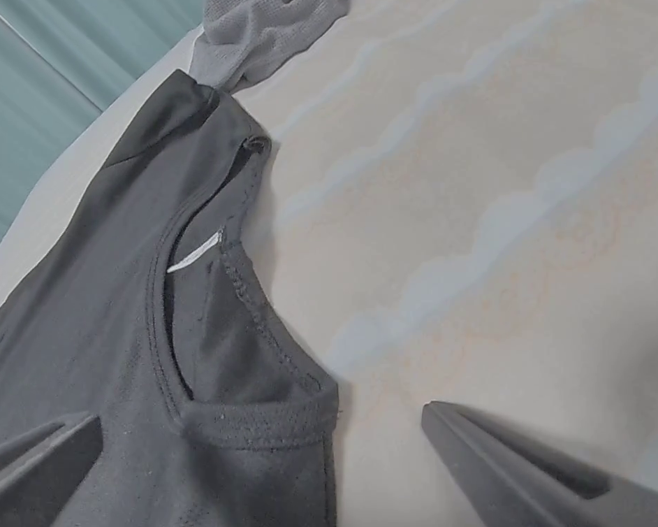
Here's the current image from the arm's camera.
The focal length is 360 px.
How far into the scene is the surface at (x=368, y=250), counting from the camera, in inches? 5.4 inches
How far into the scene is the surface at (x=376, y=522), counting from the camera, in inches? 3.4 inches
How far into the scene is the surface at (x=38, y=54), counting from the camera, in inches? 42.6 inches
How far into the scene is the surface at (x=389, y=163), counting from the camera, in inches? 6.1 inches
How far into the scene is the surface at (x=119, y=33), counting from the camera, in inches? 45.3 inches
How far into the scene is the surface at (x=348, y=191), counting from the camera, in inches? 6.3 inches
